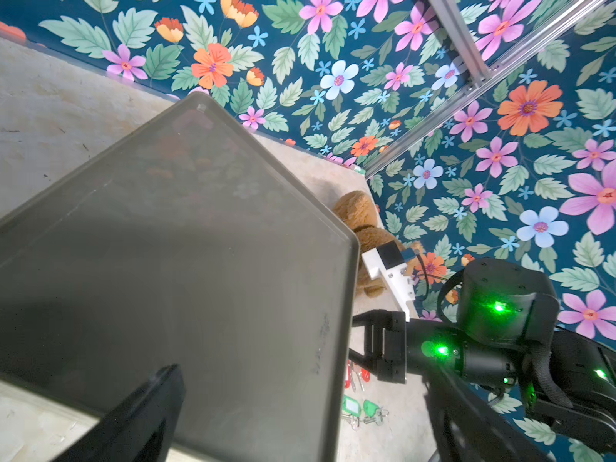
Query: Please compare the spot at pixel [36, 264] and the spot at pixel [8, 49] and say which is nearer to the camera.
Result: spot at pixel [36, 264]
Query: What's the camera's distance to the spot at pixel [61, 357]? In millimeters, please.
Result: 102
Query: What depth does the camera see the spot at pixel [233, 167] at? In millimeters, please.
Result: 206
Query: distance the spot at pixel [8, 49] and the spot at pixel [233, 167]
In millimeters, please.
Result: 394
